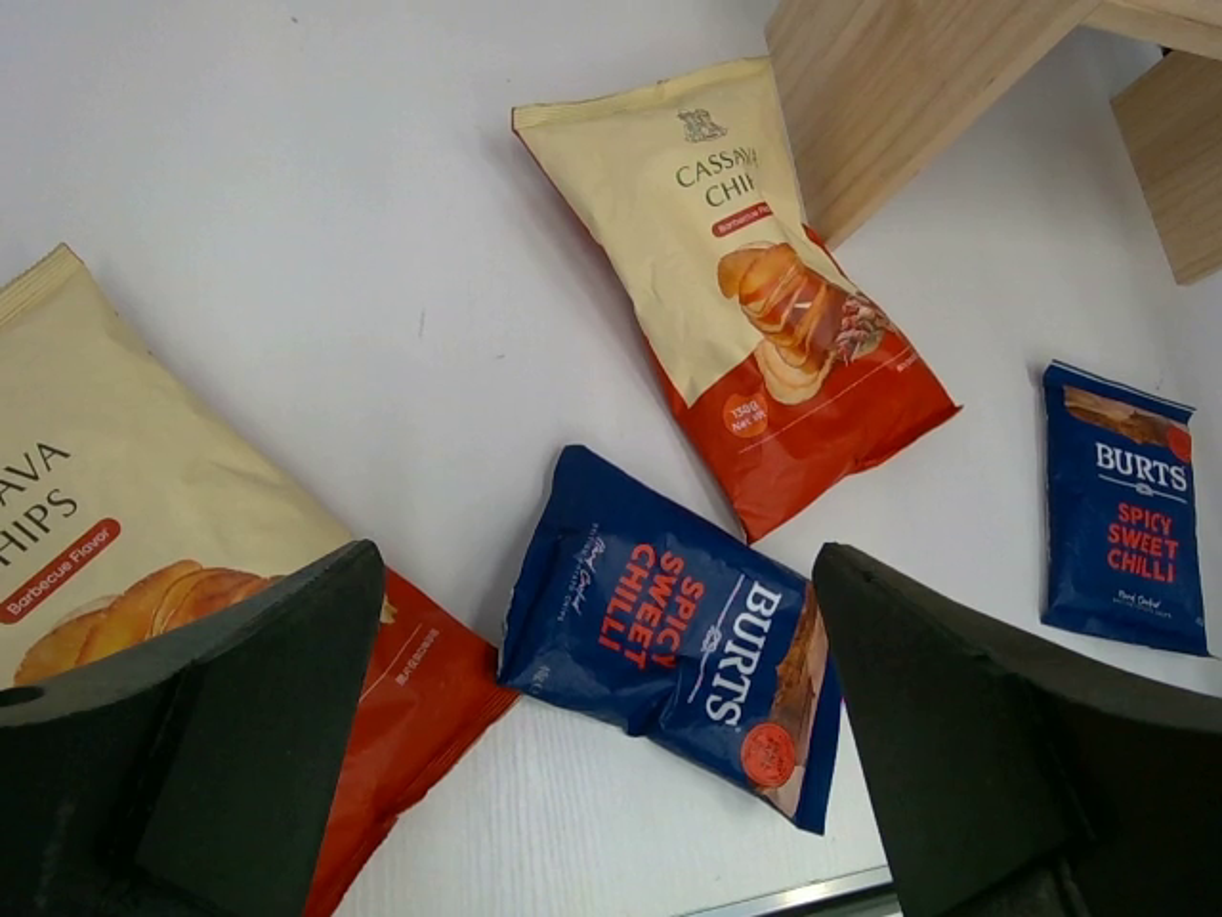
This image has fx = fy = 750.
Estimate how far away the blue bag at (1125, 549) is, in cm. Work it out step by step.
Actual span ≈ 19.0 cm
Endpoints: (1125, 640), (1127, 386)
Apparent span = sqrt((1127 - 1125)^2 + (640 - 386)^2) = 254 px
Distance = focal length * actual span / apparent span = 750 * 19.0 / 254 = 56.1 cm
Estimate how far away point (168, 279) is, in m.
0.374
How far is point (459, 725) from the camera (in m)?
0.332
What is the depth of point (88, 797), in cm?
6.5
